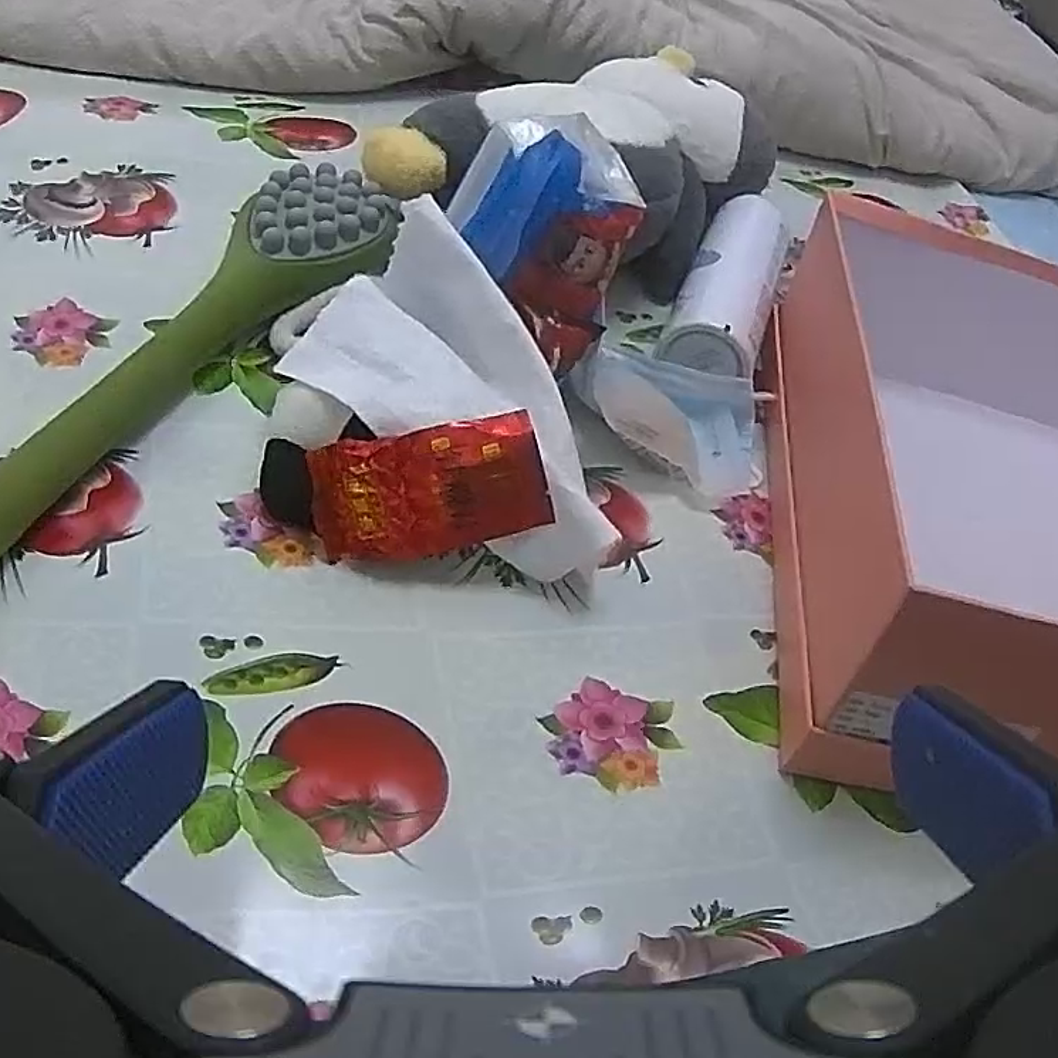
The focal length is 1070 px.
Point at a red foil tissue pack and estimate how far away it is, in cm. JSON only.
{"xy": [425, 494], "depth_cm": 46.1}
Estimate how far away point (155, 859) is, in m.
0.343
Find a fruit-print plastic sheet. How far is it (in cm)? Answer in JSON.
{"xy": [465, 776], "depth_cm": 40.5}
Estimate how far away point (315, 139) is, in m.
0.740
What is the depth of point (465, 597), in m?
0.478
